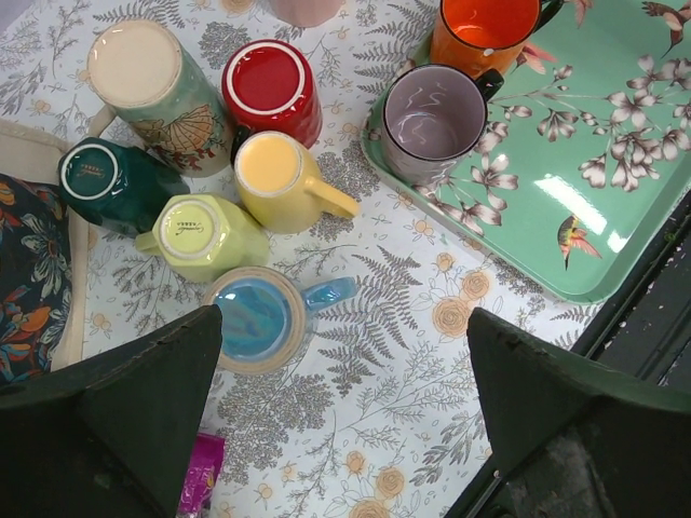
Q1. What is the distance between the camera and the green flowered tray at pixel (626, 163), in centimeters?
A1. I'd say 43.9 centimeters.

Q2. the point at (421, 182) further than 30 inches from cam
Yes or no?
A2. no

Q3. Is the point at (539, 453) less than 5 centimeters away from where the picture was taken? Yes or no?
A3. no

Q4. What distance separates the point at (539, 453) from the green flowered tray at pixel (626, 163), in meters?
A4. Around 0.453 meters, point to point.

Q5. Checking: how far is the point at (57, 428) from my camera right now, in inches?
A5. Around 2.6 inches.

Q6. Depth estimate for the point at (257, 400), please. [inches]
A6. 16.7 inches or so.

